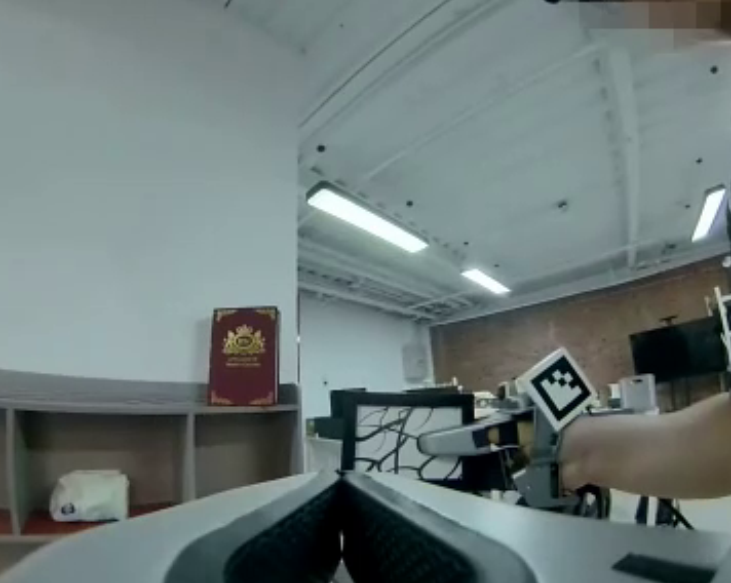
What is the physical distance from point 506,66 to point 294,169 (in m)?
1.503

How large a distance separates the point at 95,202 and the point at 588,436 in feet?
3.158

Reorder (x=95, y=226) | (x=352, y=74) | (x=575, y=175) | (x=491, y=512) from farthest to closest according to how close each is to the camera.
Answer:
1. (x=575, y=175)
2. (x=352, y=74)
3. (x=95, y=226)
4. (x=491, y=512)

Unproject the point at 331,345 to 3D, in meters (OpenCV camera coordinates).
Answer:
(-0.466, 0.753, 4.218)

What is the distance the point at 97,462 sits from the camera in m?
0.425

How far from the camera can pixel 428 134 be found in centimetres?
211.9

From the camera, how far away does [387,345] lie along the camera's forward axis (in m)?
4.951

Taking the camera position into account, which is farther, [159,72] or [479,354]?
[479,354]

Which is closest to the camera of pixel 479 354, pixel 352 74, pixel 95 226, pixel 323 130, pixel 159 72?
pixel 95 226

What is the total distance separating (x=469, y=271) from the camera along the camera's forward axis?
152.33 inches

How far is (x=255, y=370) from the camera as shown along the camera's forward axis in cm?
63.2

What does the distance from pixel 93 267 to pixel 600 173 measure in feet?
11.869

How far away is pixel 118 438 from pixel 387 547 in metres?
0.682

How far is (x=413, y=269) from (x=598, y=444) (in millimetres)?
4132

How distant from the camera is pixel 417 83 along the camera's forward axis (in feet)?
5.597

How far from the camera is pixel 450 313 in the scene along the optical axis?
5.244 metres

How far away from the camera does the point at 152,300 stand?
612mm

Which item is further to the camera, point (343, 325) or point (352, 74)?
point (343, 325)

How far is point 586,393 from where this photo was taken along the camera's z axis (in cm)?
28.1

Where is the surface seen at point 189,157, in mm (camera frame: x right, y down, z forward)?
(-491, -396, 777)

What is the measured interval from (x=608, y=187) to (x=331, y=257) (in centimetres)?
306.3

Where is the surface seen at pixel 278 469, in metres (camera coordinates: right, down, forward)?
(-0.215, 0.448, 0.687)

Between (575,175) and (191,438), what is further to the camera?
(575,175)
